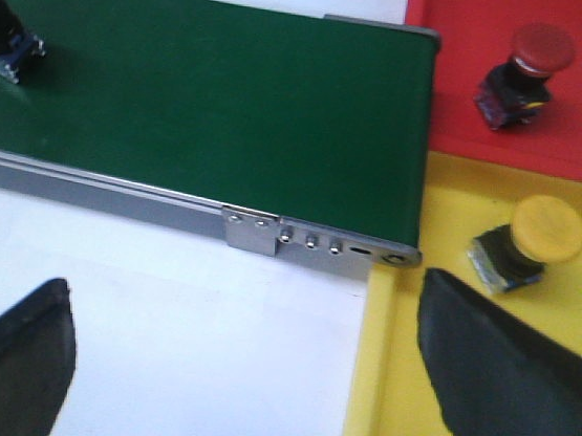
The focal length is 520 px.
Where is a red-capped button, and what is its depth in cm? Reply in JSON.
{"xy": [545, 48], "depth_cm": 33.2}
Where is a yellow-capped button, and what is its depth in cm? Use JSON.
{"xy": [545, 226], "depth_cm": 28.1}
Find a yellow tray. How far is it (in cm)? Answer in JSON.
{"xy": [471, 195], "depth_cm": 36.7}
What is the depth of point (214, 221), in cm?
35.9
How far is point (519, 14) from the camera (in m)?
0.442
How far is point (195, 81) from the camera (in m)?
0.336
